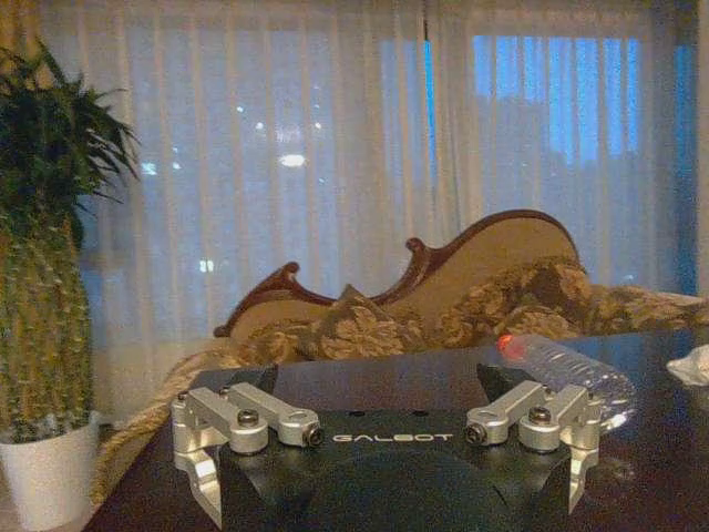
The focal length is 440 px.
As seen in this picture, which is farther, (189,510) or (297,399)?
(297,399)

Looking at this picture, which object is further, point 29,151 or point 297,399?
point 29,151

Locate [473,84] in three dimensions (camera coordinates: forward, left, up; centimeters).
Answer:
(267.4, -72.3, 114.8)

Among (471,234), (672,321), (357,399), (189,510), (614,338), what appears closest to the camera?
(189,510)

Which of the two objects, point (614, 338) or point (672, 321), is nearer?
point (614, 338)

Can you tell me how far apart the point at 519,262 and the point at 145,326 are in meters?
2.000

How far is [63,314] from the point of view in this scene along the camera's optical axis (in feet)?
5.658

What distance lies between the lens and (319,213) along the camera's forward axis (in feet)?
8.523

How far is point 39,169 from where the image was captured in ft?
5.031

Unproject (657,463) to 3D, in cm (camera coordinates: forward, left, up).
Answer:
(35.3, -24.6, -15.7)

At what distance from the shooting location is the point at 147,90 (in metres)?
2.362

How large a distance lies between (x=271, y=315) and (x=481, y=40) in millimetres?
2119

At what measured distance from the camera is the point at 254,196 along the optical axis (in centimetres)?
252.3

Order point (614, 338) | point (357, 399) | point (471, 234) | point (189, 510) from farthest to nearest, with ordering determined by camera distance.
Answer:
point (471, 234), point (614, 338), point (357, 399), point (189, 510)

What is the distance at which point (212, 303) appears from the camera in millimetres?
2508

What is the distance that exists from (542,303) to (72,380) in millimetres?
1938

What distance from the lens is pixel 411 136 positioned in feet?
8.585

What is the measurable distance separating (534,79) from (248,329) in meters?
2.324

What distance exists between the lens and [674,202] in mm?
2857

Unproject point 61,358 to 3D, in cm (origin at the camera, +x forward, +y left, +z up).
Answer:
(173.6, 118.1, -35.0)

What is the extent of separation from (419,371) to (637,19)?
328.0 centimetres

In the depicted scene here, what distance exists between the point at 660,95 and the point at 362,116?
1988 millimetres

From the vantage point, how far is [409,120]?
8.546ft
